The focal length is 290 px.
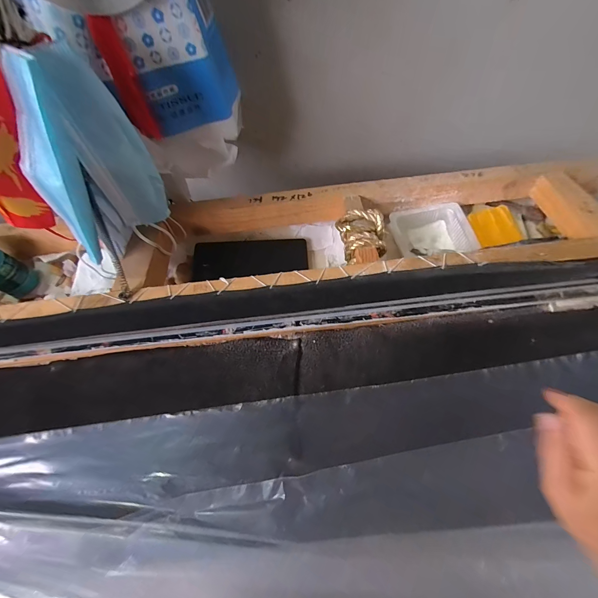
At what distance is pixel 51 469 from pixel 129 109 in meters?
0.396

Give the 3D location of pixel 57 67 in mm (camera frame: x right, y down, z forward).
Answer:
(-186, -178, 225)

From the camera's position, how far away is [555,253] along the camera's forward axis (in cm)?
31.2

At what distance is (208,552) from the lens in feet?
0.953

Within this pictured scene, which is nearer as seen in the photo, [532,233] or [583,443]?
[583,443]

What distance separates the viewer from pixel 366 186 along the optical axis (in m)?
0.401

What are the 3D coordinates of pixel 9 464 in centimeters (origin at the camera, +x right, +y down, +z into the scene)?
(-32.0, 18.3, 32.5)

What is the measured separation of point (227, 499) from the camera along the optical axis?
301mm

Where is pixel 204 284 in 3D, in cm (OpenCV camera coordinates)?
(-10.3, -1.6, 32.0)

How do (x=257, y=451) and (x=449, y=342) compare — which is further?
(x=449, y=342)

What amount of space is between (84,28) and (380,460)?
509 mm

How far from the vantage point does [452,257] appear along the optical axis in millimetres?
317

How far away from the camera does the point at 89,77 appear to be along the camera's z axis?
0.239 metres

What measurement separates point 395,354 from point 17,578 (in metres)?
0.437

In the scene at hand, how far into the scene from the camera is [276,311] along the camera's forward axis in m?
0.331

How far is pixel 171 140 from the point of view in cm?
34.3

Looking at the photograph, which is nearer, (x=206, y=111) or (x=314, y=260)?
(x=206, y=111)

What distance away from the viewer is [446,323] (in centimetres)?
37.1

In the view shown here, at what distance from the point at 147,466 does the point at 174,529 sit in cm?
6.8

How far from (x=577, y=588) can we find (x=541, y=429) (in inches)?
6.73

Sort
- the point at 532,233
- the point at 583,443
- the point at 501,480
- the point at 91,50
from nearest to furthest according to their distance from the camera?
1. the point at 583,443
2. the point at 91,50
3. the point at 501,480
4. the point at 532,233

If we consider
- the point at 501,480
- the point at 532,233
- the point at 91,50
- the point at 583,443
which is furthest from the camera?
the point at 532,233

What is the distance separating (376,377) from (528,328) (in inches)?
8.09
